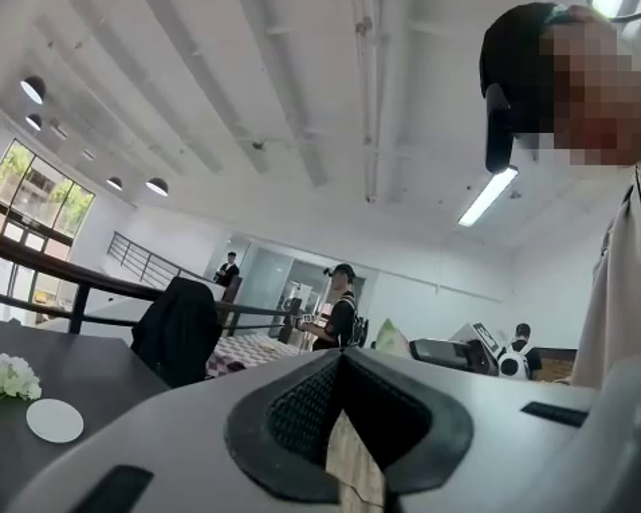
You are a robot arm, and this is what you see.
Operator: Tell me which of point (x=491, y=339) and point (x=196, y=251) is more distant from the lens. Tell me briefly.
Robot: Of the two, point (x=491, y=339) and point (x=196, y=251), the farther is point (x=196, y=251).
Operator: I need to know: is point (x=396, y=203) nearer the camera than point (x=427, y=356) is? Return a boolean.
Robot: false
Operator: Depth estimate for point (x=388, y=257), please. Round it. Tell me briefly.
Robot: Point (x=388, y=257) sits 3.5 m from the camera.
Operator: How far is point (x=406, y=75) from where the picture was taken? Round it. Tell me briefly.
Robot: The depth of point (x=406, y=75) is 1.4 m.
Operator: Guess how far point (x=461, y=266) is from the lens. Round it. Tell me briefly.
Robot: Looking through the camera, point (x=461, y=266) is about 3.1 m away.
